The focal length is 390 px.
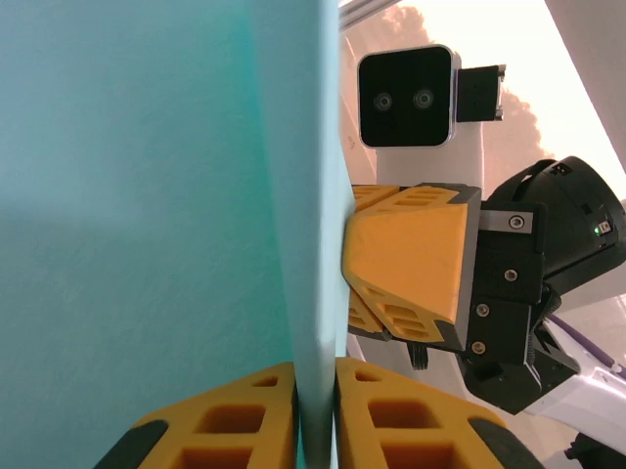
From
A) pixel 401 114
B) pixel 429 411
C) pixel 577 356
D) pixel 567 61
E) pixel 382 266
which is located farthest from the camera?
pixel 567 61

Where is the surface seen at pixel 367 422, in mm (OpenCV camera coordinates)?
(10, 31, 62)

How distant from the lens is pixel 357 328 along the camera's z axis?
0.504 feet

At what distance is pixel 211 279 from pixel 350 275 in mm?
63

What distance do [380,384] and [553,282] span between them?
20.7 cm

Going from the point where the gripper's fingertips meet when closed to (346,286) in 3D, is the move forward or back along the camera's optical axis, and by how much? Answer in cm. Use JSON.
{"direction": "forward", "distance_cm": 2.2}

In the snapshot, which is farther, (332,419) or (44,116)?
(44,116)

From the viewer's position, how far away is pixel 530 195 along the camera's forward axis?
0.728ft

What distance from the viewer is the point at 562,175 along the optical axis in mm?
216

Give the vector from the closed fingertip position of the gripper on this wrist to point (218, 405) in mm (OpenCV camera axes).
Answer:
(-19, -3, -22)

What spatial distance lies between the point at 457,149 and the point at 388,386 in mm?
133

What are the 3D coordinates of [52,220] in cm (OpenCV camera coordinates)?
(-9.9, -0.6, 14.7)

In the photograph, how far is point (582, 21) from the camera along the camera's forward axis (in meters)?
0.789

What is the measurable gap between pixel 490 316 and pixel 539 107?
868mm

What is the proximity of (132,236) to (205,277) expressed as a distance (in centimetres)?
3.2

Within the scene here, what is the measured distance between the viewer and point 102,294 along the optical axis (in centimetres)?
14.8

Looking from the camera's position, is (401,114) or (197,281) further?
(401,114)

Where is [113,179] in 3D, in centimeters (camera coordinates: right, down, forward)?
(-7.4, -2.1, 14.6)

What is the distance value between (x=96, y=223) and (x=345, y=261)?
0.336 ft

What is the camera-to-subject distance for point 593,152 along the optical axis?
0.836m

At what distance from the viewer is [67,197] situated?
0.147 m

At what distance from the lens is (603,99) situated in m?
0.814

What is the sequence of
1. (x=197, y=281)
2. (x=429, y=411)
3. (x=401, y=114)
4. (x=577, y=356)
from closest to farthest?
(x=429, y=411) → (x=197, y=281) → (x=401, y=114) → (x=577, y=356)

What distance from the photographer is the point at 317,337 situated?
79mm

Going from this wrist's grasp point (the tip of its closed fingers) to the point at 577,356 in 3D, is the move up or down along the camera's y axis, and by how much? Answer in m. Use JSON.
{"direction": "down", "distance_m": 0.056}

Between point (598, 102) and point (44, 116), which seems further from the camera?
point (598, 102)

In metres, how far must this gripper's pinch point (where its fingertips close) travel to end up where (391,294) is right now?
0.030
